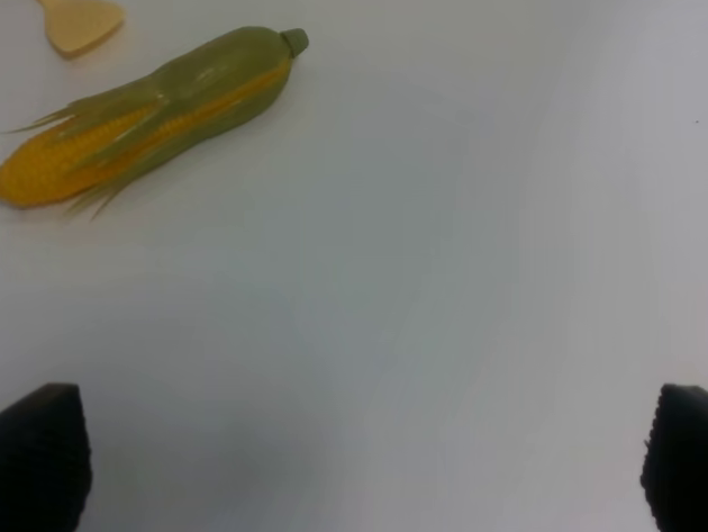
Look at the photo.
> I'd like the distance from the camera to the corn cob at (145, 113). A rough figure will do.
16 inches
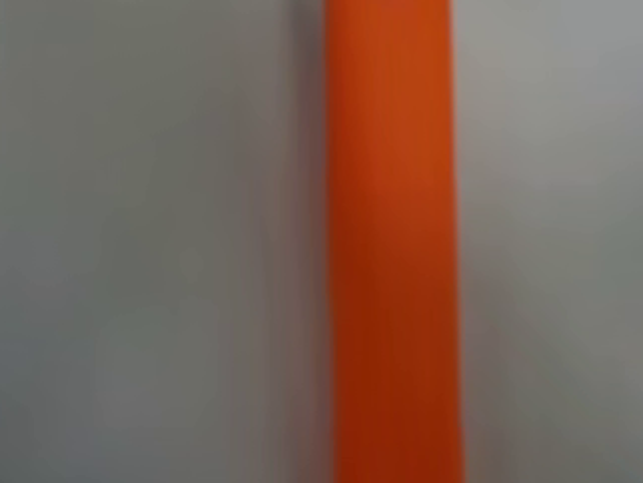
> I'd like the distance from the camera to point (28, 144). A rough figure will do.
6 inches
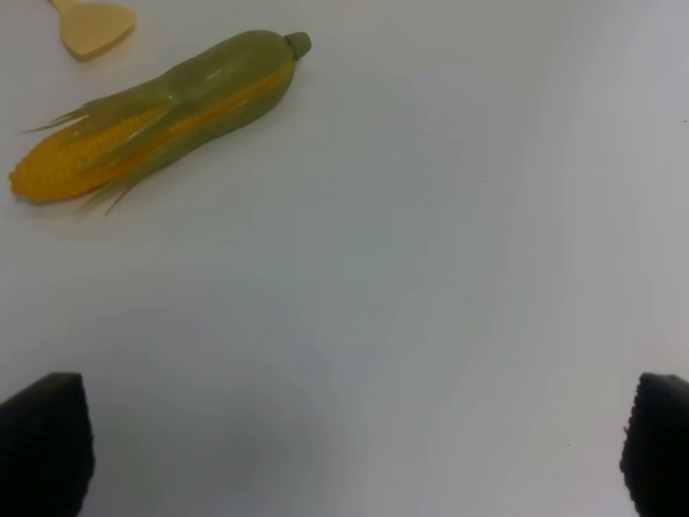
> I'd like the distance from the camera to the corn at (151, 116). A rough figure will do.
16 inches
